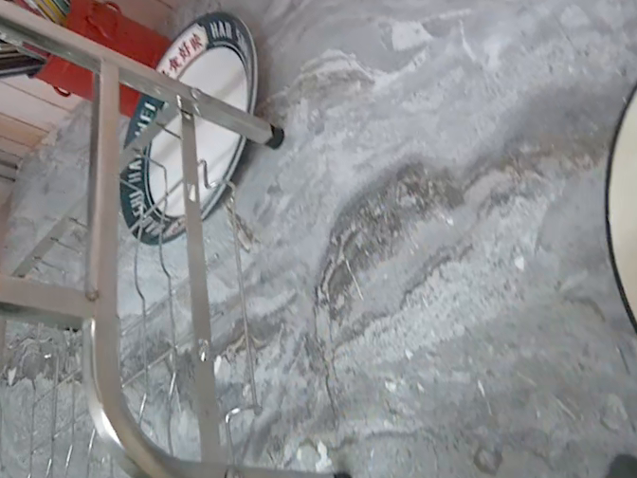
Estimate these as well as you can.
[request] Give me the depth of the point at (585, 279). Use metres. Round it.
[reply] About 0.30 m from the camera.
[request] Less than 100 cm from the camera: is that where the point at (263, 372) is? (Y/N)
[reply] Y
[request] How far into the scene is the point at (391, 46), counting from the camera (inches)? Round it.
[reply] It's about 16 in away.
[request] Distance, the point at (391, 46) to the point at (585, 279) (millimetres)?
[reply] It's about 192 mm.
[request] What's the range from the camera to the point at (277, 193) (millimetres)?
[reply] Estimated at 468 mm.
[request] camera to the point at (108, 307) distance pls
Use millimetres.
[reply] The camera is 302 mm from the point at (108, 307).
